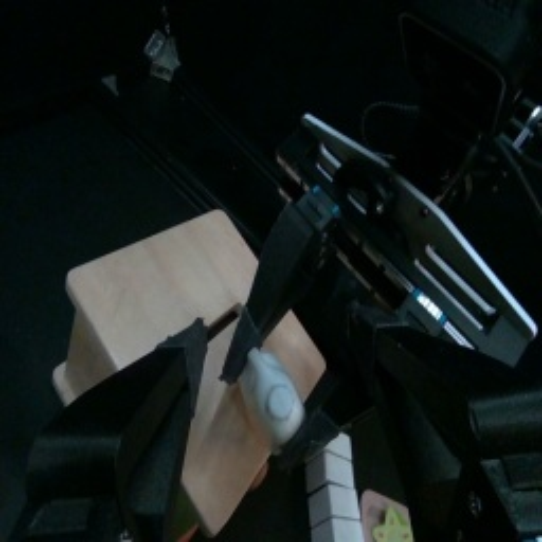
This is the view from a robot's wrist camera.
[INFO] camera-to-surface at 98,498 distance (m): 0.069
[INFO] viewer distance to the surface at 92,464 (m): 0.069
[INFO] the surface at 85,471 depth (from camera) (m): 0.068
